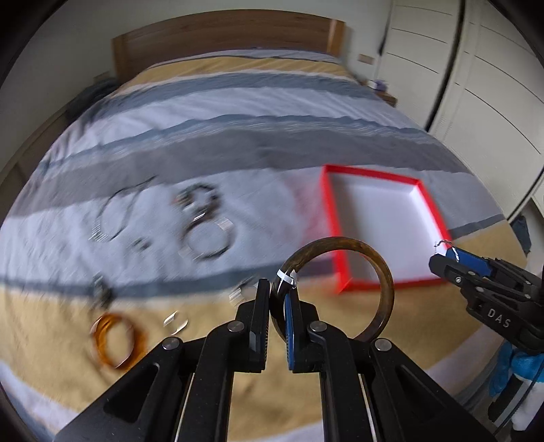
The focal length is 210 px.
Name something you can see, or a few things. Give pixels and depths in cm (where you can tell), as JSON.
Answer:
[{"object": "dark brown bangle", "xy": [340, 289]}, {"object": "striped bed", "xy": [237, 112], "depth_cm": 51.2}]

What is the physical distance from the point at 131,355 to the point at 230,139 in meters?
0.42

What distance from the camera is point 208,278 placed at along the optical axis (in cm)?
23.3

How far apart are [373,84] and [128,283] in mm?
2084

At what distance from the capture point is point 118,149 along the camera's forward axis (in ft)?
1.33

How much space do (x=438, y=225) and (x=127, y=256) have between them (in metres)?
0.49

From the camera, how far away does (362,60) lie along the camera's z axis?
1.34 metres

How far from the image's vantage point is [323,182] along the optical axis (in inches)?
12.84

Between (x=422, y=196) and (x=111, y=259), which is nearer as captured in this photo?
(x=111, y=259)

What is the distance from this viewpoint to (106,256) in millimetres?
230

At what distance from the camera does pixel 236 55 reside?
953mm

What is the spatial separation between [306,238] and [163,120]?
0.54m

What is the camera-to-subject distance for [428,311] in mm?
220

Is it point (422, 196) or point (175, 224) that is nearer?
point (175, 224)

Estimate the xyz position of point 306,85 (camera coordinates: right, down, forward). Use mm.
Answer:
(134, -660, 776)

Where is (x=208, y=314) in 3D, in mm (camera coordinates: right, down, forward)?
(-74, 90, 207)

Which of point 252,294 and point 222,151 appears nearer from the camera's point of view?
point 252,294

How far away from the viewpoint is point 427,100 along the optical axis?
105.0 cm
